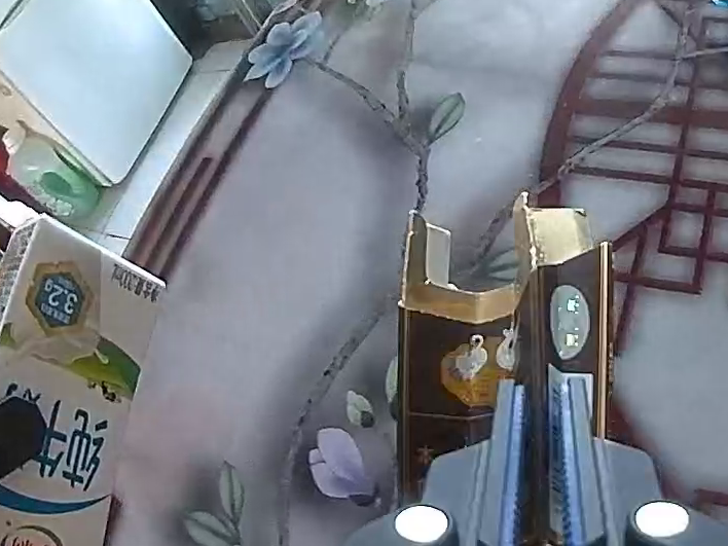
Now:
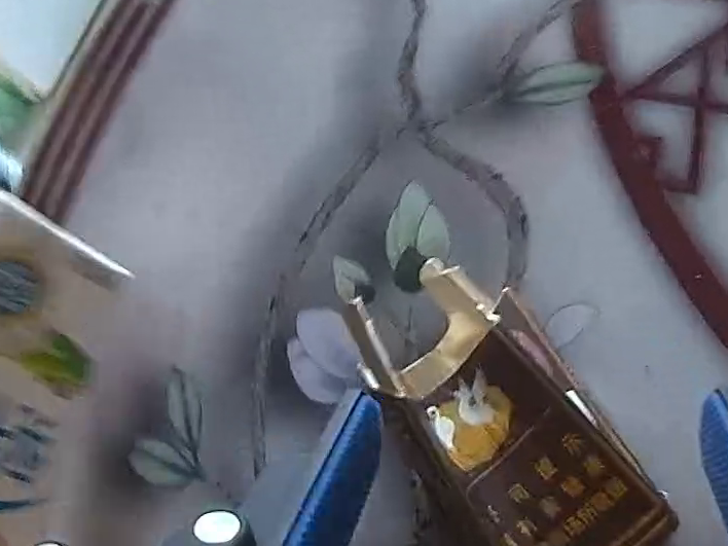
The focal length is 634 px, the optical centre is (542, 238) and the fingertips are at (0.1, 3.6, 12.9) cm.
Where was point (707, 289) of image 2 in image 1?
[620, 431]
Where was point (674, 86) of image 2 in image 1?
[612, 265]
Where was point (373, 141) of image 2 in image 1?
[381, 303]
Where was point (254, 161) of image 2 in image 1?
[288, 308]
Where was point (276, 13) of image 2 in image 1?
[311, 184]
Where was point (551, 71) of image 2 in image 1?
[517, 251]
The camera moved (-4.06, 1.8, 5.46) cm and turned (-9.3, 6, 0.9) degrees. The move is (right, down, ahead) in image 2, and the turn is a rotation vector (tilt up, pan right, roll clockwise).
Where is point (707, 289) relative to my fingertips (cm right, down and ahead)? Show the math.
Same point in image 1: (620, 431)
Lens distortion: small
With the camera's turn undone = (620, 431) rotated by (9.3, -6, -0.9) degrees = (554, 321)
Parallax in x = 554 - 707 = -153 px
Pixels from centre = 554 - 542 = 12 px
Depth = (focal length * move right - pixels from centre * move ahead) / parallax = (634 * (-4.06) - 12 * 5.46) / (-153) = (-2574.04 - 65.52) / (-153) = -2639.56 / (-153) = 17.3 cm
Right of the camera = (x - centre x) * depth / focal length = (707 - 542) * 17.3 / 634 = 4.5 cm
Down from the camera = (y - centre y) * depth / focal length = (289 - 238) * 17.3 / 634 = 1.4 cm
From the fingertips = (right, down, depth) - fingertips = (4.5, 1.4, 17.3) - (0.1, 3.6, 12.9) = (4.4, -2.2, 4.4) cm
Between the fingers? no
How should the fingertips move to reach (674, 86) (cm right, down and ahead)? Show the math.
Same point in image 1: (612, 265)
Lens distortion: small
With the camera's turn undone = (612, 265) rotated by (9.3, -6, -0.9) degrees = (545, 161)
Parallax in x = 545 - 674 = -129 px
Pixels from centre = 545 - 542 = 3 px
Depth = (focal length * move right - pixels from centre * move ahead) / parallax = (634 * (-4.06) - 3 * 5.46) / (-129) = (-2574.04 - 16.38) / (-129) = -2590.42 / (-129) = 20.1 cm
Right of the camera: about 4.3 cm
Down from the camera: about -5.0 cm
From the fingertips = (right, down, depth) - fingertips = (4.3, -5.0, 20.1) - (0.1, 3.6, 12.9) = (4.2, -8.6, 7.2) cm
Between the fingers? no
